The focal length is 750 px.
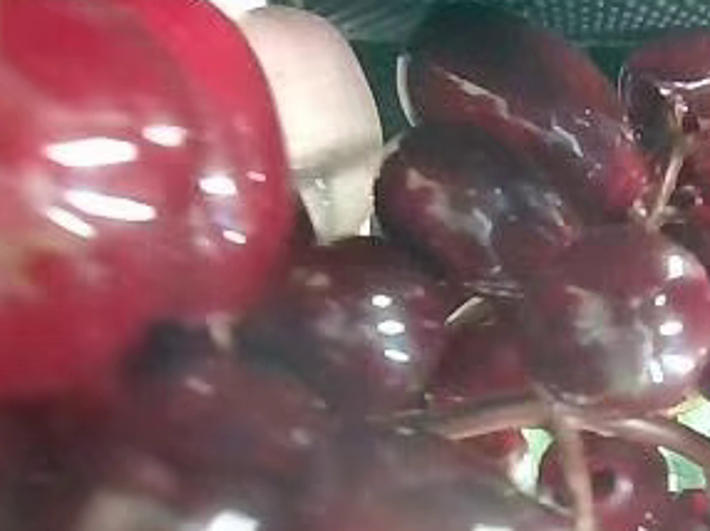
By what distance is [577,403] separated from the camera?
0.253 feet

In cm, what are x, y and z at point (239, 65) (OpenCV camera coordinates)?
(-1.0, -1.8, 7.4)

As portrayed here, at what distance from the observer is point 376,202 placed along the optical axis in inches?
3.46

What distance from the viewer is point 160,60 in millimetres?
68

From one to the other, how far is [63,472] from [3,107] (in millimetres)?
27

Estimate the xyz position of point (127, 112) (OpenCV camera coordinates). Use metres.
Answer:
(-0.017, -0.012, 0.065)

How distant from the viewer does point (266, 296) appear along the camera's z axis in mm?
76

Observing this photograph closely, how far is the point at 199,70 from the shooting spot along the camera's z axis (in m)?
0.07

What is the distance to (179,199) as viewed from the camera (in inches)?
2.65

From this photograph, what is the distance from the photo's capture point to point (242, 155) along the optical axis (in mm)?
71

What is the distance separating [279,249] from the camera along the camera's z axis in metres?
0.08

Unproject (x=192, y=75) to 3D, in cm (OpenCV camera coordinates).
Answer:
(-1.3, -1.6, 7.0)

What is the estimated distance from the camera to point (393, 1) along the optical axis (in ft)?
0.31
